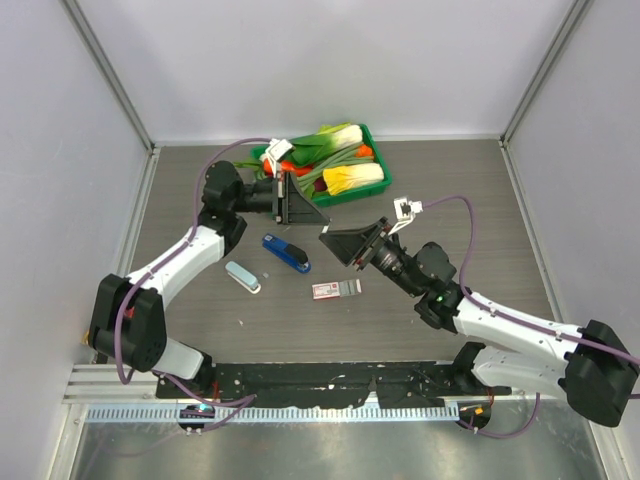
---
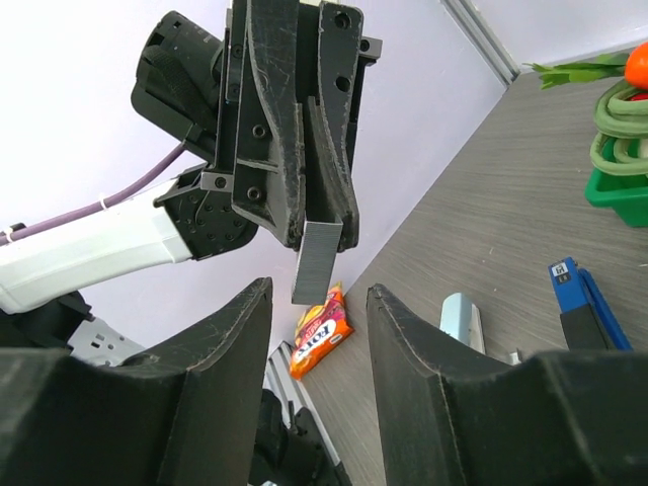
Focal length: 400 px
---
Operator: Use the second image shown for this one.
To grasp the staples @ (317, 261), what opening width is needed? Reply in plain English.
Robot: The physical width of the staples @ (317, 261) comes out to 1.2 centimeters.
